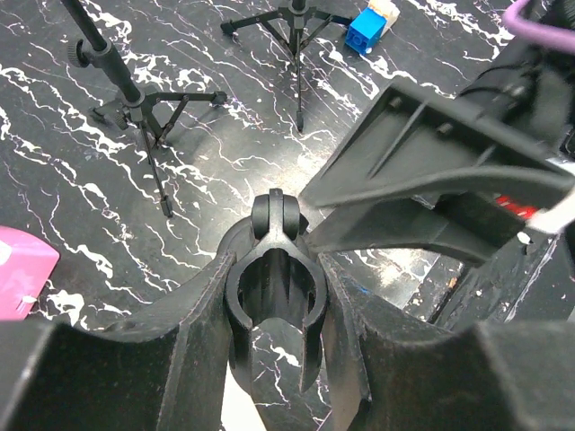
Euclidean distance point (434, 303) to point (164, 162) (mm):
357
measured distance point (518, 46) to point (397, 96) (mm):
111
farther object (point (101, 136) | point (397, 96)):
point (101, 136)
